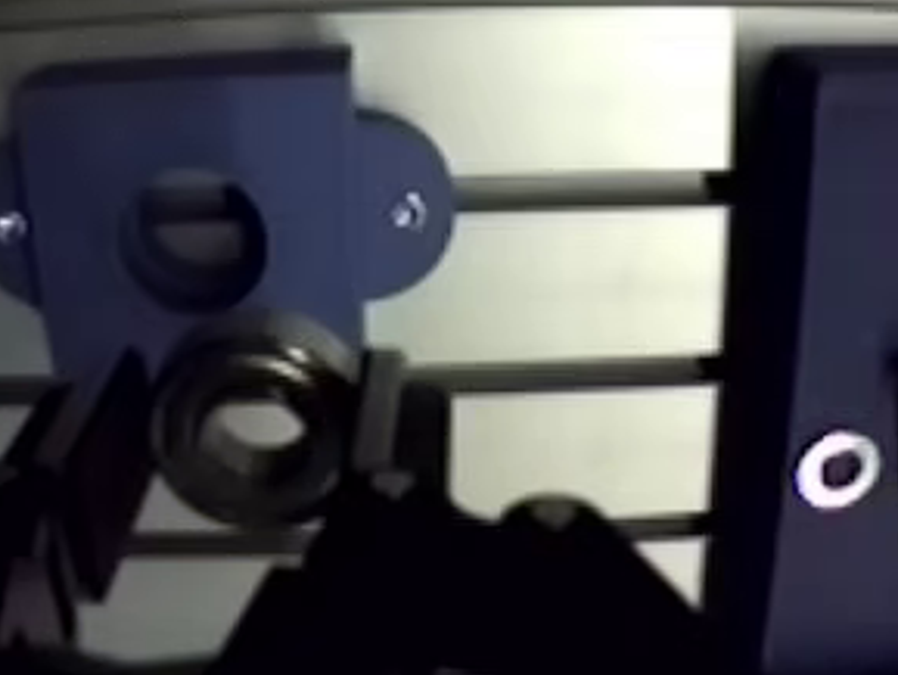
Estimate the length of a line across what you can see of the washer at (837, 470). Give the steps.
Actual span: about 2.4 cm
Endpoints: (806, 502), (867, 440)
Span in the image = sqrt((867 - 806)^2 + (502 - 440)^2) = 87 px
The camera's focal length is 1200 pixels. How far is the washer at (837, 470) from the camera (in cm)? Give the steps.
Distance = focal length * actual span / span in the image = 1200 * 2.4 / 87 = 33.1 cm
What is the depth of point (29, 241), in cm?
27.3
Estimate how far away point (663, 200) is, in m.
0.295
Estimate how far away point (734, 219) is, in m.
0.296
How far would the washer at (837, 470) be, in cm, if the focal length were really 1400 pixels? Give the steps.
Distance = focal length * actual span / span in the image = 1400 * 2.4 / 87 = 38.6 cm
